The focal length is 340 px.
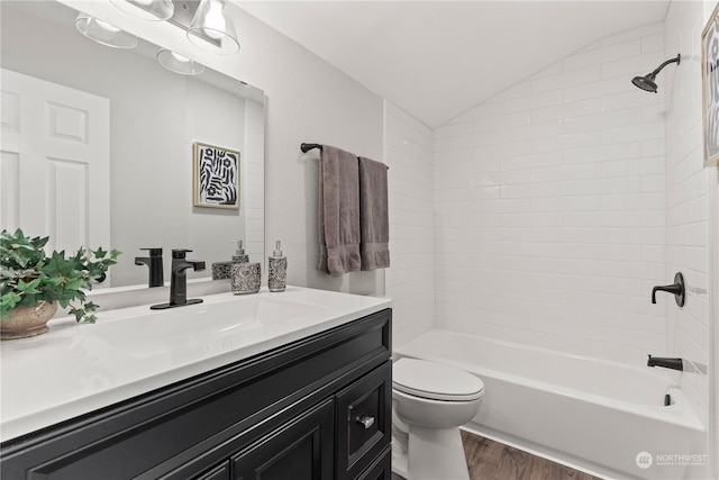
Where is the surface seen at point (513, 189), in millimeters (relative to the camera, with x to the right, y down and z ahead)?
(1130, -370, 2523)

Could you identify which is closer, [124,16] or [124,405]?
[124,405]

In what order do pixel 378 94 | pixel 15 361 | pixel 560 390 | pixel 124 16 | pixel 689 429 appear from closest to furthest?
pixel 15 361 → pixel 124 16 → pixel 689 429 → pixel 560 390 → pixel 378 94

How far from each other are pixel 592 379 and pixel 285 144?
233 centimetres

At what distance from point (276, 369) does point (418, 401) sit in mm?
1078

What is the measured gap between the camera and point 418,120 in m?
2.67

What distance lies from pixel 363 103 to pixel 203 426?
191cm

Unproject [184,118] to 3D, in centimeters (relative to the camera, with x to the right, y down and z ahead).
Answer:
(-62, -43, 123)

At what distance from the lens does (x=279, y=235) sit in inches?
61.3

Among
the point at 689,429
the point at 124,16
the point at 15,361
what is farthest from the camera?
the point at 689,429

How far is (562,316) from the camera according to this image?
2357 mm

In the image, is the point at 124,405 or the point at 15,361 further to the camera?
the point at 15,361

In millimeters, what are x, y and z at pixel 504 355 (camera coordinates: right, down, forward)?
(1055, 839, 2500)

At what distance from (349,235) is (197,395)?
4.07ft

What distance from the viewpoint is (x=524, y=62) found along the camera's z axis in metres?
2.29

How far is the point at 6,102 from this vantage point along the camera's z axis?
84 centimetres

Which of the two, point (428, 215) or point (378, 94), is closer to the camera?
point (378, 94)

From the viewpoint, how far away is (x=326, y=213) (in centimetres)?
166

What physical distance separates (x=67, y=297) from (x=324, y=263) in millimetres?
1060

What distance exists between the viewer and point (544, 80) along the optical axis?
2.41 m

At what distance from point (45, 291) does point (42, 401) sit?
38 centimetres

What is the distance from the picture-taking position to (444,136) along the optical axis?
2.83 m

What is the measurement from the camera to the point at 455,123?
109 inches
